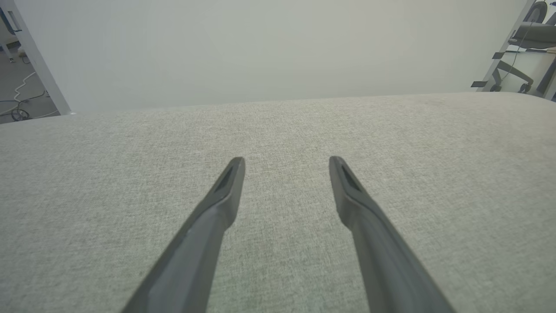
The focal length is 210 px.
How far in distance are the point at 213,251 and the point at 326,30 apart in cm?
53.3

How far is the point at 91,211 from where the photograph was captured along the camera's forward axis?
136 millimetres

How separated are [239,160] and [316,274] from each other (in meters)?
0.074

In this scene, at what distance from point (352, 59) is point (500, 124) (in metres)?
0.352

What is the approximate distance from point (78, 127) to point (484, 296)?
371 mm

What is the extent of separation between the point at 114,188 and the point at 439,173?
26.0 cm

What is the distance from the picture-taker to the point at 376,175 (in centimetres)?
17.4

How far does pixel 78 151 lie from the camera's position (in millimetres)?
186

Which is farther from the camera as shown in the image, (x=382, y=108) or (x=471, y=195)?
(x=382, y=108)

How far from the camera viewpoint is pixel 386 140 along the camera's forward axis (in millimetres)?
218

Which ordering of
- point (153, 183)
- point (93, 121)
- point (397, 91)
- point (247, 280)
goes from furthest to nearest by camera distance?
point (397, 91) → point (93, 121) → point (153, 183) → point (247, 280)

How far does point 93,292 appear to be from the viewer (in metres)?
0.099

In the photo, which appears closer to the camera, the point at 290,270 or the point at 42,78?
the point at 290,270

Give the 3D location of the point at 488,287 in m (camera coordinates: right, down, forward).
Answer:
(0.115, 0.077, 0.108)

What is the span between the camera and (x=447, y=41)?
565mm

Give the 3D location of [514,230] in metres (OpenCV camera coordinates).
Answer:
(0.162, 0.057, 0.136)

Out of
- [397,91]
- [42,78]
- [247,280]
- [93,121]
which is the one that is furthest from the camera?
[397,91]

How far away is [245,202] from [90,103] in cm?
56.0

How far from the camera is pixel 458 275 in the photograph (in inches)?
4.45

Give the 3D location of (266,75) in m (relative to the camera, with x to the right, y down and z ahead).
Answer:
(-0.029, -0.178, 0.522)

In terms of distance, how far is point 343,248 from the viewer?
0.123 m

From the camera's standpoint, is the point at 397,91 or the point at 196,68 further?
the point at 397,91

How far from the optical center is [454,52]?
1.934 ft
